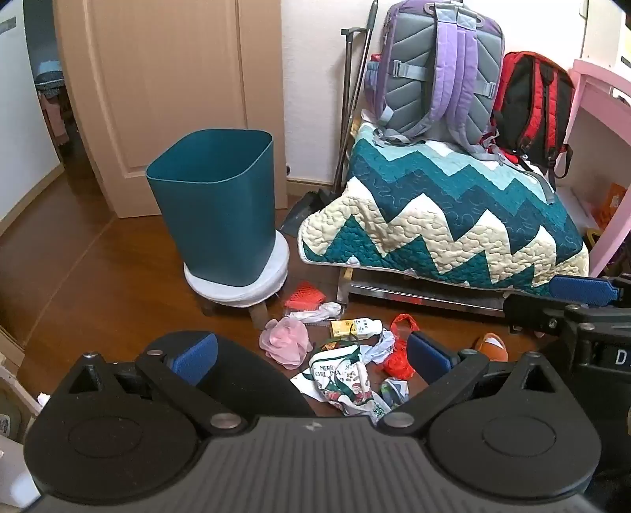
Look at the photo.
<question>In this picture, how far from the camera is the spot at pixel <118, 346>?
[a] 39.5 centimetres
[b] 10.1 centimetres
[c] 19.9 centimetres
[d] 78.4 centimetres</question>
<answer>[d] 78.4 centimetres</answer>
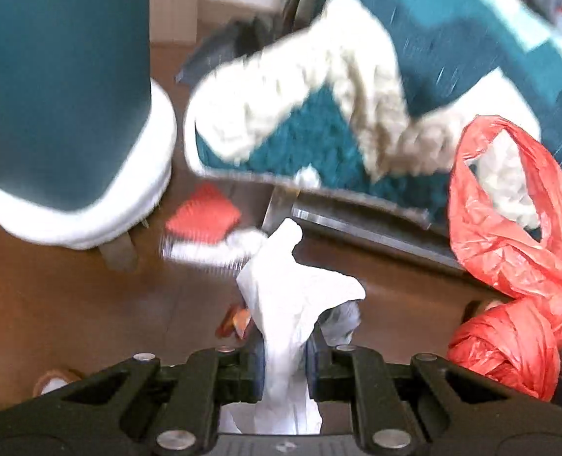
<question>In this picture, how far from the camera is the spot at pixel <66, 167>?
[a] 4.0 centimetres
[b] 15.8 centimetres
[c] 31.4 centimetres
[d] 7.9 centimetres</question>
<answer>[c] 31.4 centimetres</answer>
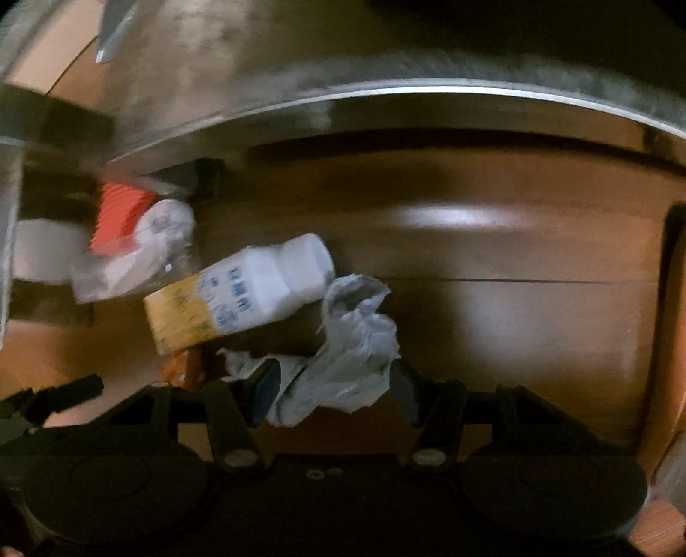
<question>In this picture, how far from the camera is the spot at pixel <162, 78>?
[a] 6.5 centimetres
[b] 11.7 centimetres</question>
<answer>[b] 11.7 centimetres</answer>
